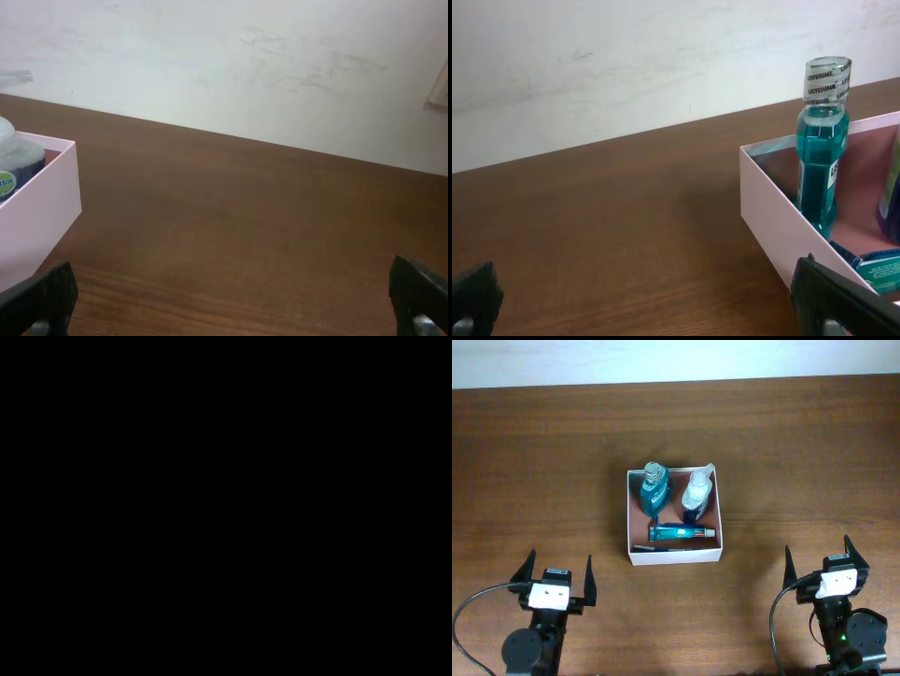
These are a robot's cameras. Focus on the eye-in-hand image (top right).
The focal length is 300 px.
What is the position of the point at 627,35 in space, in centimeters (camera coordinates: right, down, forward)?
(-9.0, -24.1, 54.5)

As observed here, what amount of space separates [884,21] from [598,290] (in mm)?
717

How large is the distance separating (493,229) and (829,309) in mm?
444

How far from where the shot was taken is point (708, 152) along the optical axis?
0.516 m

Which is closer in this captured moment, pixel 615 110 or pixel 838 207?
pixel 838 207

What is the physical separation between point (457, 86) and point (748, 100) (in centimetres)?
56.9

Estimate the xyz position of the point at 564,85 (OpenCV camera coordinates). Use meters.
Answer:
(-0.213, -0.158, 0.562)

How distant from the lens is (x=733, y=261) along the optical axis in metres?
0.314

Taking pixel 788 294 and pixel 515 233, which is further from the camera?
pixel 515 233

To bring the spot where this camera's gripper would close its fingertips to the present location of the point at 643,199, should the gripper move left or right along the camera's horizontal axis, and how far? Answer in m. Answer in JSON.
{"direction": "left", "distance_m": 0.037}

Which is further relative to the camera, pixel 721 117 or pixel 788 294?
pixel 721 117

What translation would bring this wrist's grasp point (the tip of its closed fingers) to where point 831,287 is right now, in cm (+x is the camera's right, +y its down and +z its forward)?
(4.9, -0.4, -1.5)

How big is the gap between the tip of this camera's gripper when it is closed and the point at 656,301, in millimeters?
208

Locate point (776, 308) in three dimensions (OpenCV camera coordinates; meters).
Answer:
(0.085, 0.119, 0.264)

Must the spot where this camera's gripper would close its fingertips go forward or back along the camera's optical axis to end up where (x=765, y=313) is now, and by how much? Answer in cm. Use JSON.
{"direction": "forward", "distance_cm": 16.7}

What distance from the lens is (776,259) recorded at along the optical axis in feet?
0.950

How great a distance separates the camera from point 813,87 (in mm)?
244

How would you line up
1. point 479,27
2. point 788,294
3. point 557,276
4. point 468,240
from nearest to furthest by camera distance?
point 788,294 < point 557,276 < point 468,240 < point 479,27

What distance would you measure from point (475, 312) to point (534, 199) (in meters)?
0.419

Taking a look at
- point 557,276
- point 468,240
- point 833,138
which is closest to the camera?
point 833,138

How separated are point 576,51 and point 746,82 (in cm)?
33.9

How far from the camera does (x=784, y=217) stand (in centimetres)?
25.5

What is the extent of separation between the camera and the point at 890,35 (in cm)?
64.5

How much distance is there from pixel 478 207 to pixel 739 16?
1.855 feet

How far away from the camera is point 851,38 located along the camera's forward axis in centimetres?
63.3

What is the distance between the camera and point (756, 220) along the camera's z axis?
0.326 metres

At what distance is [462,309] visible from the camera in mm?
72
